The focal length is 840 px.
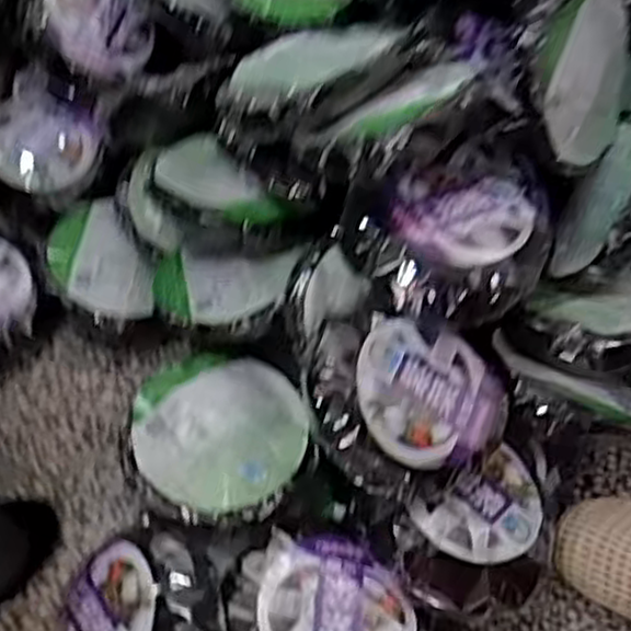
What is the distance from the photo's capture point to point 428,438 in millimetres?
631

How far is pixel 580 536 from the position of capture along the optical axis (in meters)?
0.717

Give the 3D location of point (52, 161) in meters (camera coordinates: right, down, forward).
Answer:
(-0.277, -0.162, 0.882)

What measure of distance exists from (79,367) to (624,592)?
1.796 ft

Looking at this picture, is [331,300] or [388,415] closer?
[388,415]

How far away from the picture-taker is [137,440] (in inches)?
27.64

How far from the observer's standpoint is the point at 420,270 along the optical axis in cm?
66.5

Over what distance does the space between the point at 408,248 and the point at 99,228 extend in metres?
0.348

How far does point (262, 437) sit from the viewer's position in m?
0.700

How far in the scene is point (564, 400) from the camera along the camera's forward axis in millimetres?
708

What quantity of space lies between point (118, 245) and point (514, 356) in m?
0.399

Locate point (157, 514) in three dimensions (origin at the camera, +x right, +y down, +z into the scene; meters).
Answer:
(-0.126, 0.158, 0.664)

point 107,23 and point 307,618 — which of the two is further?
point 107,23

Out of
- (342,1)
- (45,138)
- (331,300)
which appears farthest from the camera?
(45,138)

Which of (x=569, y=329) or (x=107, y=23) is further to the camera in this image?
(x=107, y=23)

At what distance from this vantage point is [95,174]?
34.90 inches

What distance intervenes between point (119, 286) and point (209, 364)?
142 mm

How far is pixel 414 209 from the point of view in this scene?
0.668 meters

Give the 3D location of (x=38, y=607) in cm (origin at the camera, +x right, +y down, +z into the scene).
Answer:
(-23.8, 25.1, 71.5)

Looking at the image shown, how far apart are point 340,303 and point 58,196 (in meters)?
0.376

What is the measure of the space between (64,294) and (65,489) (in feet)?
0.613

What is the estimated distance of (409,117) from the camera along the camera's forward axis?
619 mm

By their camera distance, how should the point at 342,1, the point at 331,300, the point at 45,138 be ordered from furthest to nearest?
the point at 45,138 → the point at 342,1 → the point at 331,300
